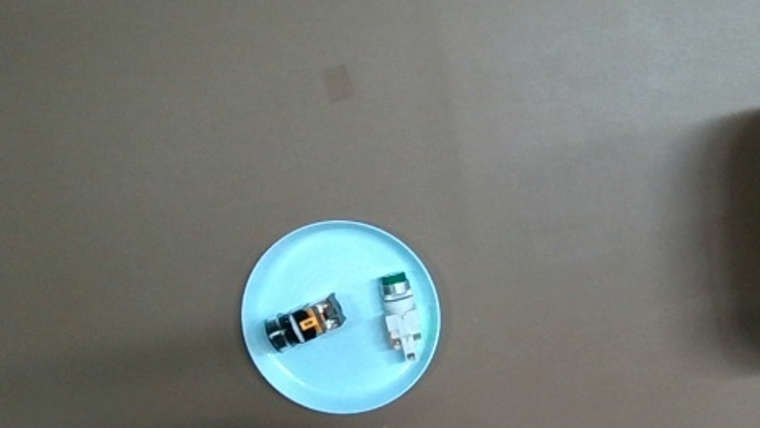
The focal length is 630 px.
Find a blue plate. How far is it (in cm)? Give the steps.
Pixel: (287, 367)
Edges: (240, 317), (439, 317)
Size in the image = 439 - 240 = 199 px
True size: about 18.7 cm
Depth = focal length * true size / size in the image = 630 * 18.7 / 199 = 59.2 cm
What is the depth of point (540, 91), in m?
0.575
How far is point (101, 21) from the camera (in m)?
0.551
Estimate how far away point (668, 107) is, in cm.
58.1
